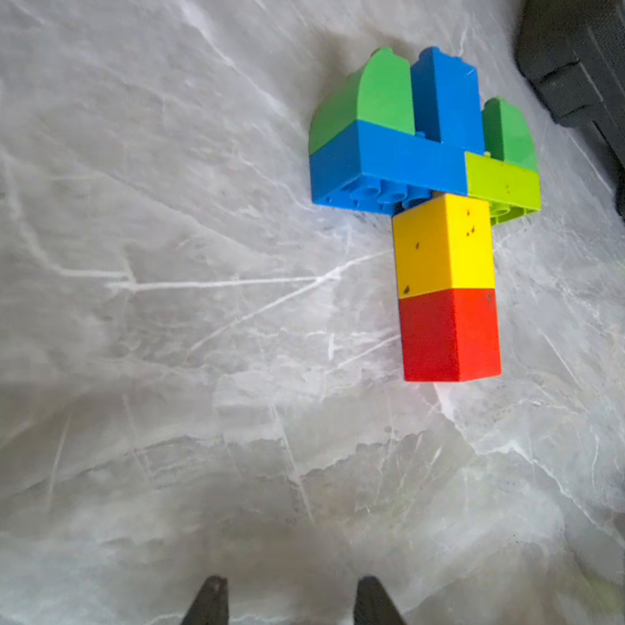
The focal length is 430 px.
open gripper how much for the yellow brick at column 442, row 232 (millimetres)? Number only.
44
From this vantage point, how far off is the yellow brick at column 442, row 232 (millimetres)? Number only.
186
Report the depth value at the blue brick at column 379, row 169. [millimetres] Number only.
163
